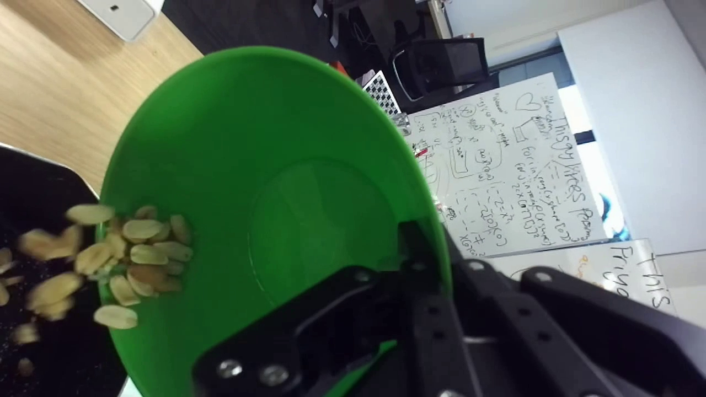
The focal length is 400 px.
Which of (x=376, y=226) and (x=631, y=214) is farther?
(x=631, y=214)

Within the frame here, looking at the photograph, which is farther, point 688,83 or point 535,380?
point 688,83

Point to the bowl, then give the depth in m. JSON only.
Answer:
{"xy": [287, 121], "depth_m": 0.183}

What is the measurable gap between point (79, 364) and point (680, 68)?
5.46 meters

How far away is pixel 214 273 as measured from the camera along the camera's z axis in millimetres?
218

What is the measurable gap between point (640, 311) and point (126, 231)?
194 mm

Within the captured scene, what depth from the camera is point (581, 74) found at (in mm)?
4691

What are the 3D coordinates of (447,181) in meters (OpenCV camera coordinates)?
(0.391, -0.077, 1.674)

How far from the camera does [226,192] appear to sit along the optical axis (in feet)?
0.71

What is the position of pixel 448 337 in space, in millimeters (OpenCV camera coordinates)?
(21, 30, 87)

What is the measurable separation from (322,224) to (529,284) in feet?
0.37

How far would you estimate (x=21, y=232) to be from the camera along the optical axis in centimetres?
25.2

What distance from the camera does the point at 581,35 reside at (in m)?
4.85

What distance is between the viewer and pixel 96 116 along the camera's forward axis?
32.8 cm

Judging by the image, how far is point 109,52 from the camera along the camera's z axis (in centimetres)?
35.2

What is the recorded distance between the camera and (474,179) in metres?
1.63

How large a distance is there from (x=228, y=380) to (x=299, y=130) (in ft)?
0.41
